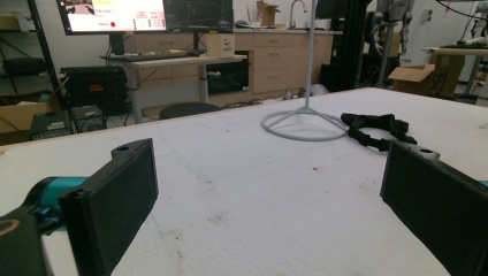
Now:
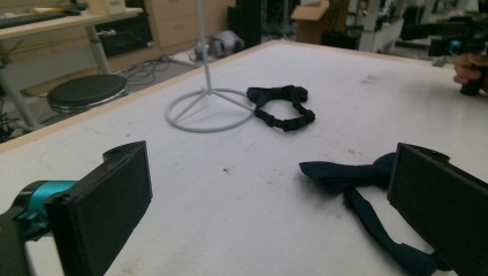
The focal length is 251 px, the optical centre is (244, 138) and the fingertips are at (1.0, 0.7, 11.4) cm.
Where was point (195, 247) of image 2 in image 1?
[281, 217]
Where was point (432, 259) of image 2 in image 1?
out of view
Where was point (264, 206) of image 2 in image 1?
[353, 203]
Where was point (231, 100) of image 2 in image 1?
[326, 118]
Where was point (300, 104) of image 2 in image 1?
[400, 131]
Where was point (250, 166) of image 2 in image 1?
[340, 170]
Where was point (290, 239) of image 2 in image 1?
[382, 235]
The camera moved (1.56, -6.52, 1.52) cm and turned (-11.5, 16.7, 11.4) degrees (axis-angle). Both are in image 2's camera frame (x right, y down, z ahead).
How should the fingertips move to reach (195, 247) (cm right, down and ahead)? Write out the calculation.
Match in image 1: (281, 217)
Lens distortion: small
Corrected for the turn = (281, 217) rotated by (11.5, -16.7, -11.4) degrees = (217, 163)
Parallax in y = 163 - 247 = -84 px
Pixels from centre = 163 - 138 = 25 px
Depth = (focal length × move down - pixels from centre × move ahead) / parallax = (251 × (-6.52) - 25 × 1.52) / (-84) = (-1636.52 - 38) / (-84) = -1674.52 / (-84) = 19.9 cm
Right of the camera = (x - centre x) × depth / focal length = (195 - 244) × 19.9 / 251 = -3.9 cm
Down from the camera = (y - centre y) × depth / focal length = (247 - 138) × 19.9 / 251 = 8.6 cm
Offset = (right, down, depth) - fingertips = (-3.9, 8.6, 19.9) - (1.0, 0.7, 11.4) = (-4.9, 7.9, 8.5) cm
If I closed now, would that point be between the fingertips? no
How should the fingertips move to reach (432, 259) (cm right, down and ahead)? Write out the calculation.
Match in image 1: out of view, so can't triangulate
Estimated depth ≈ 17.0 cm
Right of the camera ≈ 12.9 cm
Down from the camera ≈ 8.3 cm
Offset = (right, down, depth) - fingertips = (12.9, 8.3, 17.0) - (1.0, 0.7, 11.4) = (11.9, 7.6, 5.6) cm
If I closed now, would that point be between the fingertips? no
